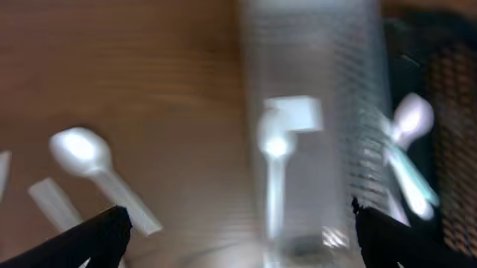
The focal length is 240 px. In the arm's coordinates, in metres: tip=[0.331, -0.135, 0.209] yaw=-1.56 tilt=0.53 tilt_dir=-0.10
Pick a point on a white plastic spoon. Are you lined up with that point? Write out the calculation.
White plastic spoon: pixel (80, 149)
Going straight down, the gripper lands at: (228, 172)
Gap right in the image ~ -0.187 m
Gap up in the image ~ 0.027 m
Image right, in the arm's axes = (cos(yaw), sin(yaw)) = (cos(-1.56), sin(-1.56)) = (0.011, -1.000)
Image up, in the arm's axes = (-sin(yaw), cos(yaw)) = (1.000, 0.011)
Move = gap right * image right + gap up * image up = -0.187 * (0.011, -1.000) + 0.027 * (1.000, 0.011) = (0.025, 0.187) m
Goal = tip + move = (0.331, -0.135) + (0.025, 0.187) = (0.356, 0.052) m
Distance to move = sqrt(0.025**2 + 0.187**2) = 0.189 m
Lined up (within 0.02 m)? 0.189 >= 0.02, so no
